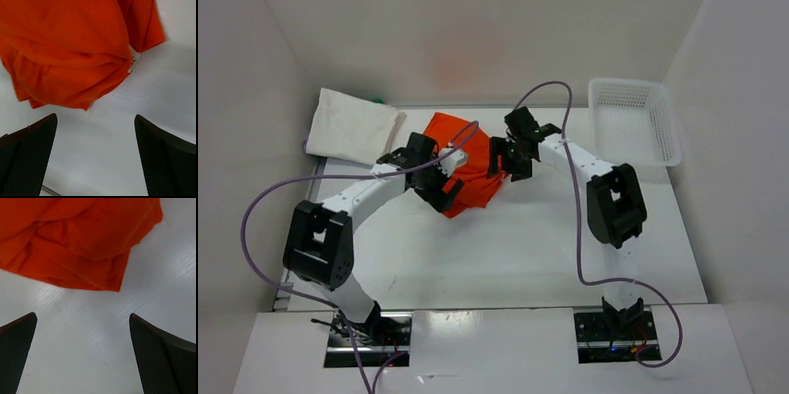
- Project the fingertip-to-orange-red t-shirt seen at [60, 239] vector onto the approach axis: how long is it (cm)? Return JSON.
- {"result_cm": 13}
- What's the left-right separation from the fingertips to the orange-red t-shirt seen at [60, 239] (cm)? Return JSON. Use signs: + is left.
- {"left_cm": 4}
